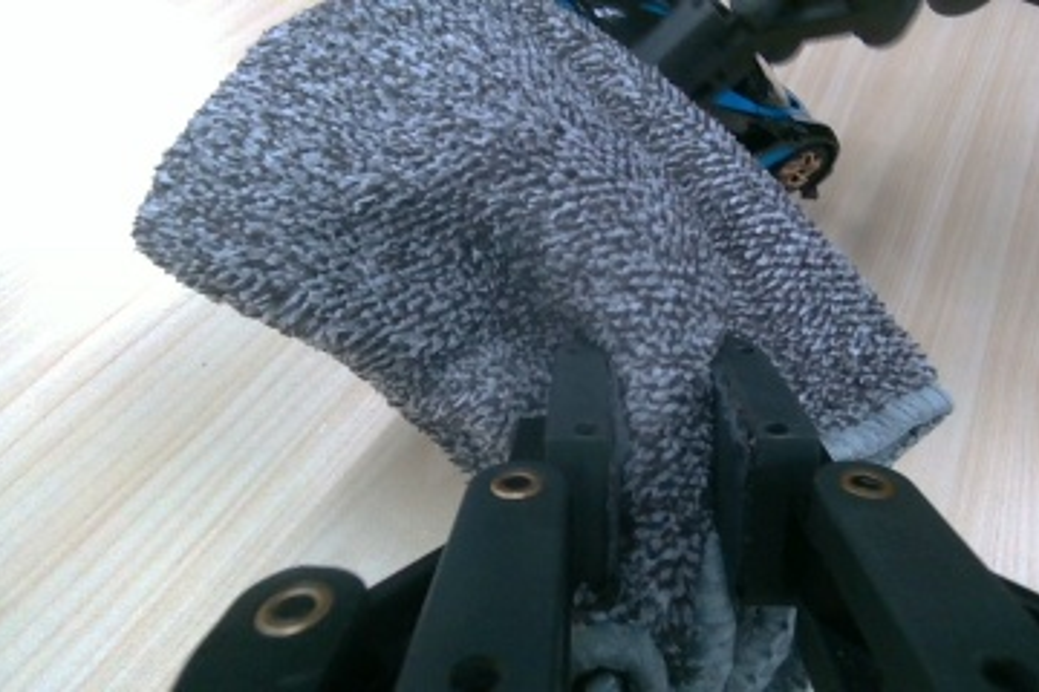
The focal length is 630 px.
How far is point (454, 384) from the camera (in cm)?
11.0
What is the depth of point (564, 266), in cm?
9.7
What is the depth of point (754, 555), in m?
0.08
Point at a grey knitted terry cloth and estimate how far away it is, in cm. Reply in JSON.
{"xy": [451, 194], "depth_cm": 9.8}
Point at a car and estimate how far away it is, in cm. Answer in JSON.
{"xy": [757, 108], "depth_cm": 19.1}
